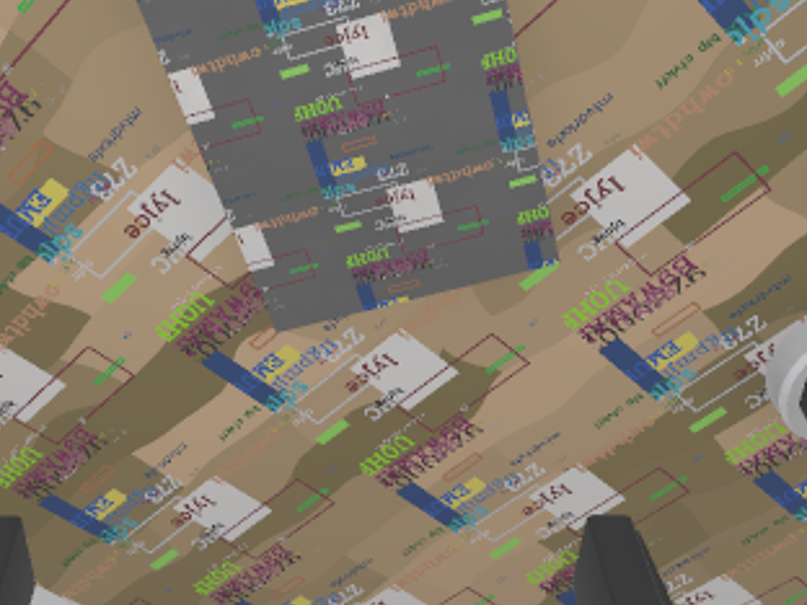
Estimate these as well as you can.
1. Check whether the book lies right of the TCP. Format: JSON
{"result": true}
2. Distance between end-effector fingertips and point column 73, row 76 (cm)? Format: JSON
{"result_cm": 32.3}
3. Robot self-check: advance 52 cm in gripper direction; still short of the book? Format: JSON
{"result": false}
